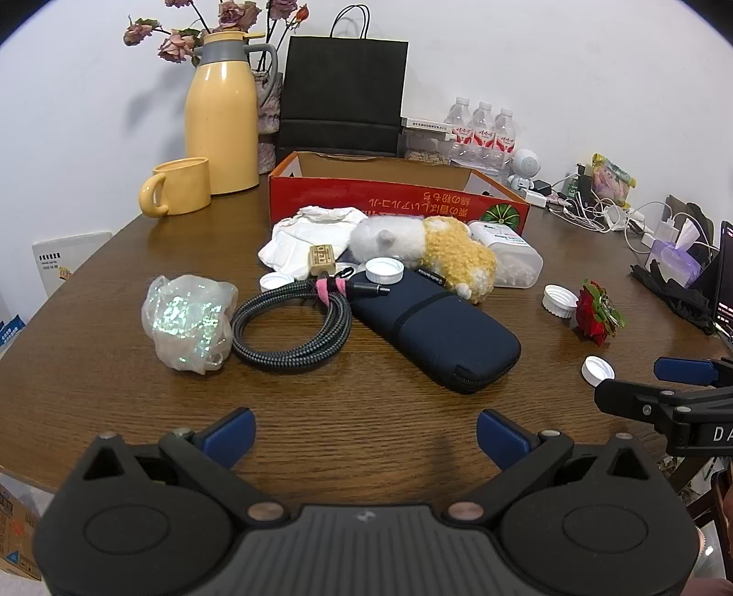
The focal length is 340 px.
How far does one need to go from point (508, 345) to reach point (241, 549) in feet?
0.70

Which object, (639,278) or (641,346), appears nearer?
(641,346)

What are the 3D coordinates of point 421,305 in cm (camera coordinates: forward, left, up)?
(24.2, -3.9, 1.8)

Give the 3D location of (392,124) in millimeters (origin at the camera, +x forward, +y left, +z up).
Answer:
(628, -54, 439)

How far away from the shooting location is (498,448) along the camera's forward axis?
0.392ft

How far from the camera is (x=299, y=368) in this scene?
22.1 centimetres

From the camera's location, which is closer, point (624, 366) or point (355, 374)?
point (355, 374)

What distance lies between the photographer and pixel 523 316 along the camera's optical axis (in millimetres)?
300

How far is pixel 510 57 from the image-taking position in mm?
611

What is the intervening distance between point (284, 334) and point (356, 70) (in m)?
0.63

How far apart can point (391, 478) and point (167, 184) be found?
50.0cm

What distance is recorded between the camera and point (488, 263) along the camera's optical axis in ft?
0.90

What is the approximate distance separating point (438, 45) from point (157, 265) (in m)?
0.79

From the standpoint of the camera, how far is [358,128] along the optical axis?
63.3cm

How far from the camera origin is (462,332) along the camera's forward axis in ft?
0.74

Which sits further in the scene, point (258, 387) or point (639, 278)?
point (639, 278)

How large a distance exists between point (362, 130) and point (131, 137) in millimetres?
631

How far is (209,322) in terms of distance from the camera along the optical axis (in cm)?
18.2

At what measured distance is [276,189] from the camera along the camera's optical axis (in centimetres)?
36.1

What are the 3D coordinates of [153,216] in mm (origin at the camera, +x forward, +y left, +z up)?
(416, 319, 172)

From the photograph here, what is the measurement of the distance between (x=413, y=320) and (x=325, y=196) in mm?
218

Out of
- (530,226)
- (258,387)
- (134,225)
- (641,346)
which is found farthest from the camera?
(530,226)

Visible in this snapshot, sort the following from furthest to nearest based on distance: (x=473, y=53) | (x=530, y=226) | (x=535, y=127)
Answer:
(x=535, y=127)
(x=473, y=53)
(x=530, y=226)
